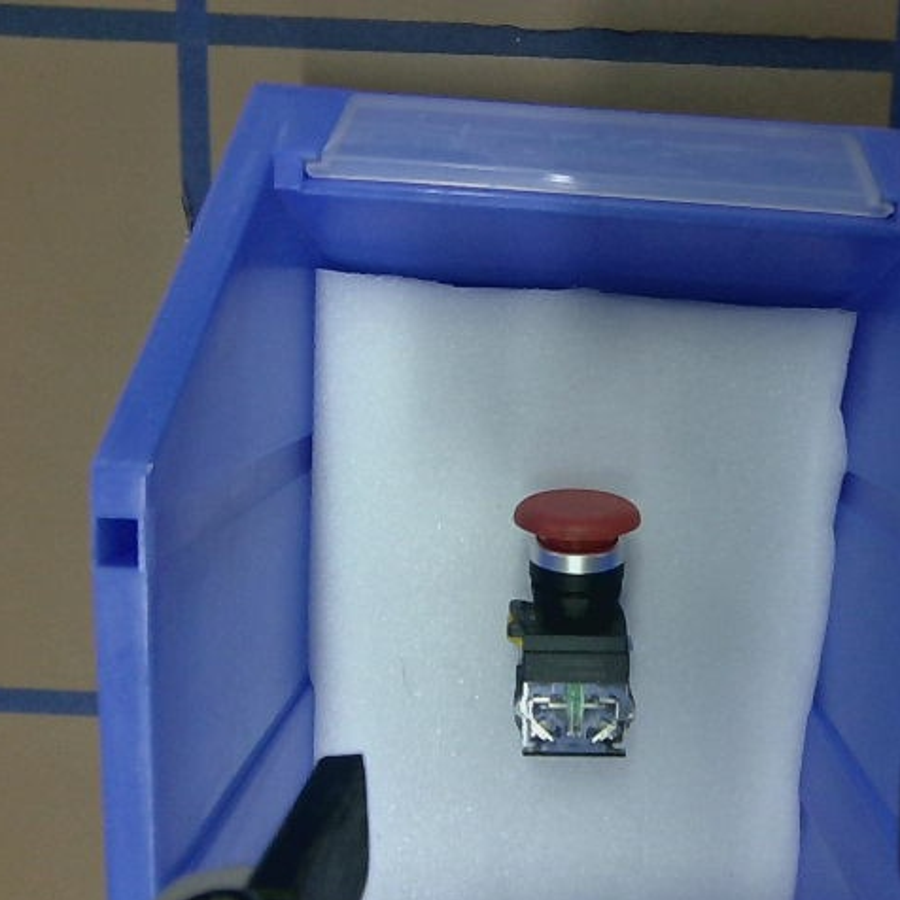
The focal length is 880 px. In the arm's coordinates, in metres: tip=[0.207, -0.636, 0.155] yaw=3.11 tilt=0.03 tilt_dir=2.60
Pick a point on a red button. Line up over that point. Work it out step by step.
Red button: at (575, 520)
Where the gripper would land: (609, 606)
Error right in the image: about -0.009 m
Error up in the image: about 0.027 m
Image right, in the arm's axes = (cos(yaw), sin(yaw)) = (cos(3.11), sin(3.11)) = (-1.000, 0.032)
Image up, in the arm's axes = (-sin(yaw), cos(yaw)) = (-0.032, -1.000)
Move = error right * image right + error up * image up = -0.009 * (-1.000, 0.032) + 0.027 * (-0.032, -1.000) = (0.008, -0.027) m
Target = tip + move = (0.207, -0.636) + (0.008, -0.027) = (0.215, -0.663) m
Distance to move = sqrt(0.008^2 + (-0.027)^2) = 0.028 m
Lined up before moving (within 0.02 m)? 0.028 >= 0.02, so no
